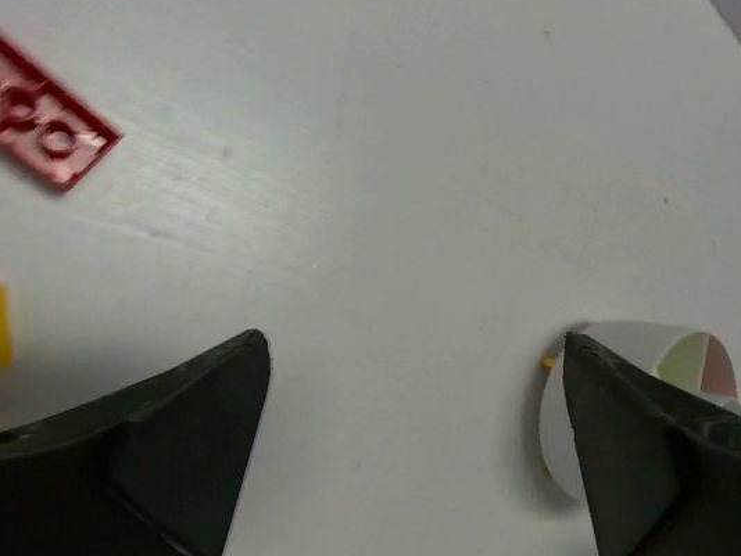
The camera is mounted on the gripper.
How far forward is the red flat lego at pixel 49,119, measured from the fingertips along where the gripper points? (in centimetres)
approx. 10.2 cm
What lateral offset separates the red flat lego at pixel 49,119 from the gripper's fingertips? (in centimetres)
left 14.7 cm
